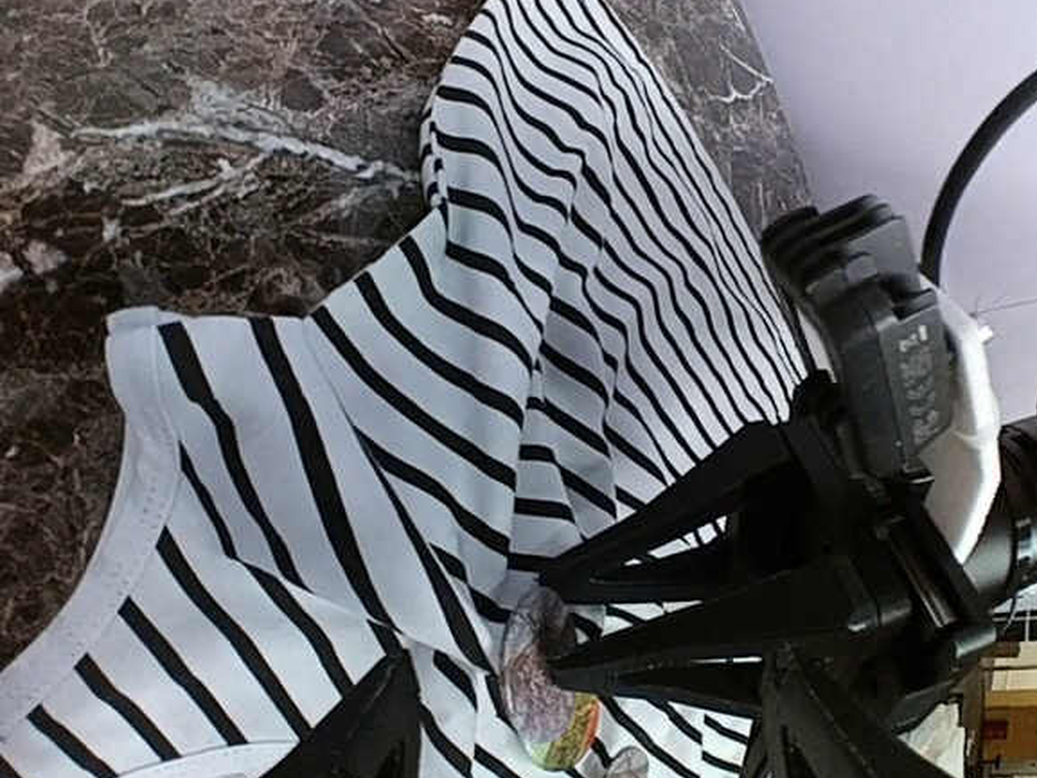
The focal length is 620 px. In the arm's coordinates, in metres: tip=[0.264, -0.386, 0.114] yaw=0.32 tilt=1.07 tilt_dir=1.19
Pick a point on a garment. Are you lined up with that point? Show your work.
Garment: at (342, 556)
Spot straight below the gripper: (580, 691)
Error right in the picture ≈ -0.006 m
Error up in the picture ≈ 0.022 m
Picture right, in the arm's axes = (cos(yaw), sin(yaw)) = (cos(0.32), sin(0.32)) = (0.949, 0.315)
Picture up, in the arm's axes = (-sin(yaw), cos(yaw)) = (-0.315, 0.949)
Move = error right × picture right + error up × picture up = -0.006 × (0.949, 0.315) + 0.022 × (-0.315, 0.949) = (-0.013, 0.019) m
Target = tip + move = (0.264, -0.386) + (-0.013, 0.019) = (0.251, -0.367) m
Distance to move = √((-0.013)² + 0.019²) = 0.023 m
Lined up (within 0.02 m)? 0.023 ≥ 0.02, so no
